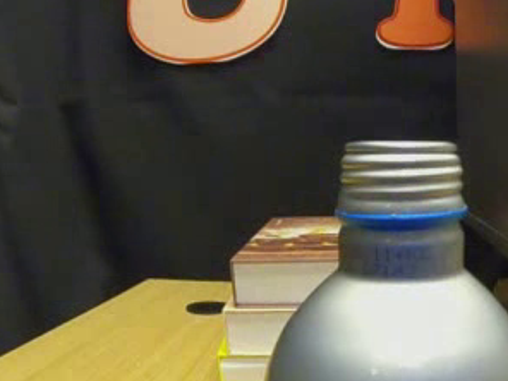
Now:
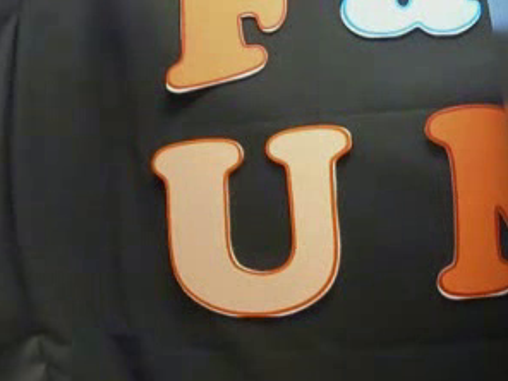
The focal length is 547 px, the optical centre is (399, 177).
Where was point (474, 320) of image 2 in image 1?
[409, 75]
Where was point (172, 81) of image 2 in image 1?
out of view
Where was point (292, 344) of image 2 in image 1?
[232, 92]
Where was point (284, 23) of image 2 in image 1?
out of view
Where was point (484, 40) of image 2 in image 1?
out of view
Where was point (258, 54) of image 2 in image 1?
out of view
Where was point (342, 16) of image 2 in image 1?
out of view
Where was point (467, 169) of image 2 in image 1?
out of view
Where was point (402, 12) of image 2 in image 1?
out of view
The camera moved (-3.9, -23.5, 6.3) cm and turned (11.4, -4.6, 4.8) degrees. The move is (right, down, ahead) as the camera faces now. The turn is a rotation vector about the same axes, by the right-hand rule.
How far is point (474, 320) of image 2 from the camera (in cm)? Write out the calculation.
In image 1: (409, 75)
Lens distortion: too large to triangulate
Depth ≈ 72.4 cm
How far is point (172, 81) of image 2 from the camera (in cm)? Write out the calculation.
In image 1: out of view, so can't triangulate
Depth ≈ 82.5 cm
